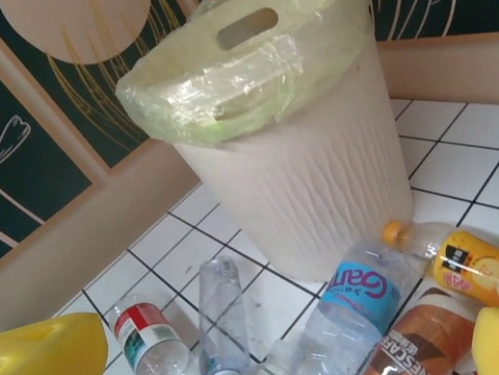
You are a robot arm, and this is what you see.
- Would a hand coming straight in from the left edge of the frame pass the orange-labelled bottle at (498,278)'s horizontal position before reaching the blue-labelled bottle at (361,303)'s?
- No.
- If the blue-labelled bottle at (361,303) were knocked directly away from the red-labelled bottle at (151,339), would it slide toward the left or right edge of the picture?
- Right.
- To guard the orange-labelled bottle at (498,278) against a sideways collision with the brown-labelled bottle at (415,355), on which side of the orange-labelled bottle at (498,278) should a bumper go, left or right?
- Left.
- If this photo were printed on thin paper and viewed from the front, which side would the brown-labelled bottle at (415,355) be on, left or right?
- Right.
